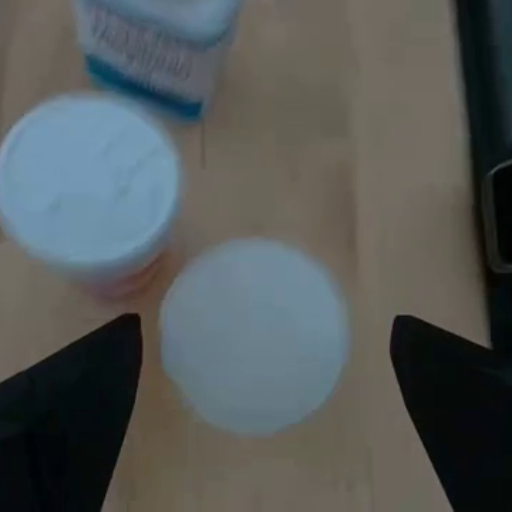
**Quick one: gripper-relative move to the white round cap near 252,313, all three components?**
left by 0.5 centimeters, up by 0.7 centimeters, forward by 0.0 centimeters

**How far in the gripper's pointing direction does the bottle near 154,41 lie beyond the fingertips?
1: 10.4 centimeters 2: 5.2 centimeters**
2

**Alignment to the bottle near 154,41, two components please: lateral and vertical.
1: left by 3.3 centimeters, down by 7.0 centimeters 2: right by 3.3 centimeters, up by 7.0 centimeters 3: right by 3.3 centimeters, down by 7.0 centimeters 4: left by 3.3 centimeters, up by 7.0 centimeters**
4

